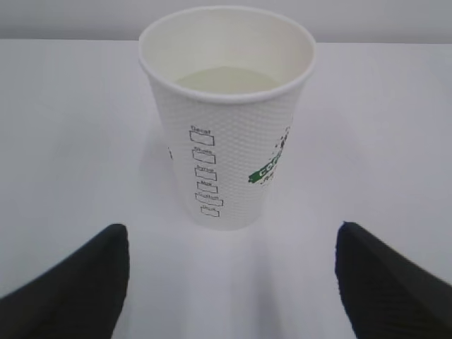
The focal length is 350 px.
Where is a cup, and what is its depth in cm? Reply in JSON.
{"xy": [226, 113], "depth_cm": 13.9}
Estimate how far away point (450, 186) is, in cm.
25.0
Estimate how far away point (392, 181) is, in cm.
25.1
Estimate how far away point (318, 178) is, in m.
0.252
